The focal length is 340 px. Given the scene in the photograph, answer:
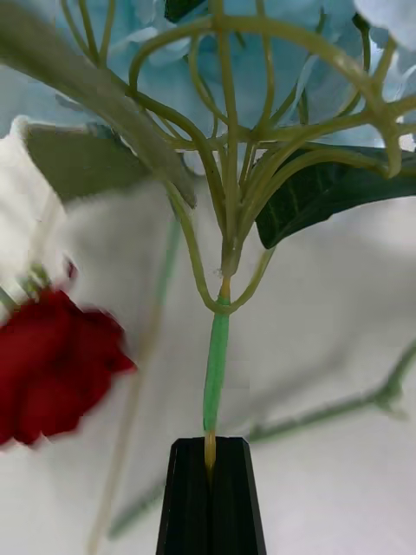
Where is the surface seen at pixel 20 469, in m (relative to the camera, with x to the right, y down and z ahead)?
(-0.118, 0.123, 0.217)

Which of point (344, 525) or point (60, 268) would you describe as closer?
point (344, 525)

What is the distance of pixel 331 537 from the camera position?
0.153 m

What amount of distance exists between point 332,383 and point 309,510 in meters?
0.059

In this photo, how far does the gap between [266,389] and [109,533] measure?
121 millimetres

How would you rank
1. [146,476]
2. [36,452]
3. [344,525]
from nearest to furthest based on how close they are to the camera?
[344,525] < [146,476] < [36,452]

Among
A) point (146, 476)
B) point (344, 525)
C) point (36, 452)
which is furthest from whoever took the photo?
point (36, 452)

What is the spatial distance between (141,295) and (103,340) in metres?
0.052

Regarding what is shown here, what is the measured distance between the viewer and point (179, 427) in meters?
0.187

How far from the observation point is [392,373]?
157mm

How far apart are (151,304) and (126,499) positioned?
11.0cm

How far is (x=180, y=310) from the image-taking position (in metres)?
0.200

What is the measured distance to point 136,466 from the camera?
0.627ft

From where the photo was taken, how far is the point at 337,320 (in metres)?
0.170

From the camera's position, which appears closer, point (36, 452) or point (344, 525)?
point (344, 525)

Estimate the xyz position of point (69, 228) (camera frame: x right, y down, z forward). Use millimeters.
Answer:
(-95, -36, 241)

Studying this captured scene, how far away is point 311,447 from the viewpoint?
0.163 meters

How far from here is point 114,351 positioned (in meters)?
0.166

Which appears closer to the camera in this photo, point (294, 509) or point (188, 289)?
point (294, 509)

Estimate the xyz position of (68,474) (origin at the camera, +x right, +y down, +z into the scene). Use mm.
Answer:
(-82, 119, 204)

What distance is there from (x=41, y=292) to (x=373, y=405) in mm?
168

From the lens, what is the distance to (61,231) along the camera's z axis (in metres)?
0.243

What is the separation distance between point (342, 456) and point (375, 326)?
6.3 centimetres
